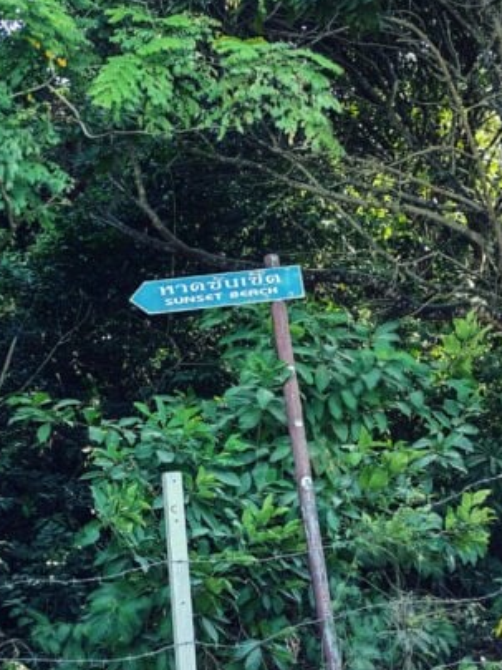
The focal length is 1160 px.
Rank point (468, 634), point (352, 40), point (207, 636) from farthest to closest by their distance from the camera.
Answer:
point (352, 40) → point (468, 634) → point (207, 636)

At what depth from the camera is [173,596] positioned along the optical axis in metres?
5.33

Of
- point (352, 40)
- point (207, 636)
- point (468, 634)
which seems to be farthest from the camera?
point (352, 40)

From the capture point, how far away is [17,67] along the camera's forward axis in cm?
618

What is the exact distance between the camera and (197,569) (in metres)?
5.62

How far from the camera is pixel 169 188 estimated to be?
915 centimetres

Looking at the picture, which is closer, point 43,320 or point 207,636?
point 207,636

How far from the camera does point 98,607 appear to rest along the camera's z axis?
5748 millimetres

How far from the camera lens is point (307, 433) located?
21.5ft

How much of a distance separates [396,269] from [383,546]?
9.33ft

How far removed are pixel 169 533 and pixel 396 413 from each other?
2631 millimetres

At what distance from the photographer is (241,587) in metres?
5.93

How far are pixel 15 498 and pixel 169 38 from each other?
3.93 meters

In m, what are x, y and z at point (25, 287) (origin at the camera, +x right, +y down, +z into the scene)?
(-1.90, -0.40, 9.66)

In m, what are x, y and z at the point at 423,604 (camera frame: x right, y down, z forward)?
(0.91, 1.43, 6.23)

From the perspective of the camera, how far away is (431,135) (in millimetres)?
9049

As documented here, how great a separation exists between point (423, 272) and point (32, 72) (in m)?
3.88

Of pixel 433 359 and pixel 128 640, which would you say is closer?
pixel 128 640

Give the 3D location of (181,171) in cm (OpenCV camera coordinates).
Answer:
(-54, -127, 900)

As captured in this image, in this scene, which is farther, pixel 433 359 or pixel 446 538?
pixel 433 359

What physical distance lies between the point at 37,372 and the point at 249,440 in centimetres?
334

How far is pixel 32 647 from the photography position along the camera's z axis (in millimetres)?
6694

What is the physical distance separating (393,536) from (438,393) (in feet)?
4.71
